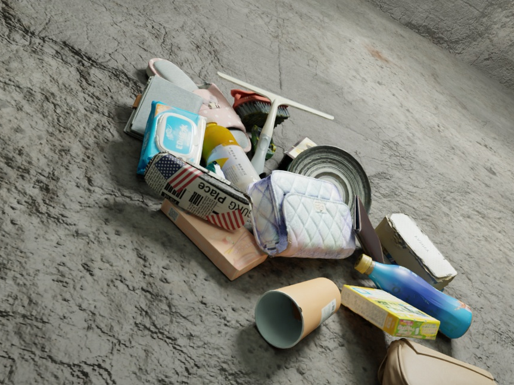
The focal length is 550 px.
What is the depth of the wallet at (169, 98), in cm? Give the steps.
Endpoints: (168, 81), (141, 140)
Actual size ≈ 11.2 cm
Size in pixels = √((168 - 141)² + (140 - 81)²) = 65 px
Distance from the camera = focal length × actual size / size in pixels = 550 × 11.2 / 65 = 94.8 cm
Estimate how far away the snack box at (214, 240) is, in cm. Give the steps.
Endpoints: (165, 199), (242, 275)
Actual size ≈ 16.1 cm
Size in pixels = √((242 - 165)² + (275 - 199)²) = 108 px
Distance from the camera = focal length × actual size / size in pixels = 550 × 16.1 / 108 = 82.0 cm
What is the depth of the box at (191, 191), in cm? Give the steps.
Endpoints: (147, 164), (248, 218)
Actual size ≈ 16.7 cm
Size in pixels = √((248 - 147)² + (218 - 164)²) = 115 px
Distance from the camera = focal length × actual size / size in pixels = 550 × 16.7 / 115 = 79.9 cm
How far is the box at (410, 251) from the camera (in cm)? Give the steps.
Endpoints: (383, 218), (443, 288)
Actual size ≈ 17.9 cm
Size in pixels = √((443 - 383)² + (288 - 218)²) = 92 px
Distance from the camera = focal length × actual size / size in pixels = 550 × 17.9 / 92 = 107.0 cm
